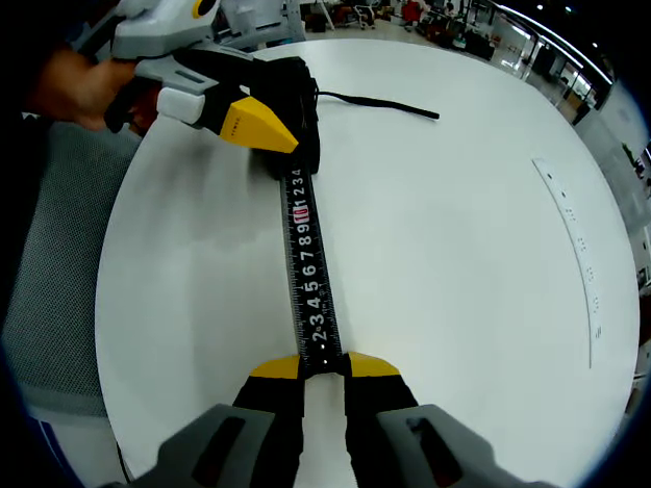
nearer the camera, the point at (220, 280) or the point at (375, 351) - the point at (375, 351)
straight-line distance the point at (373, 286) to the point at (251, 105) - 14 cm
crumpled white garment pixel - crumpled white garment not found
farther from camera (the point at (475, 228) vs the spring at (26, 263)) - not in view
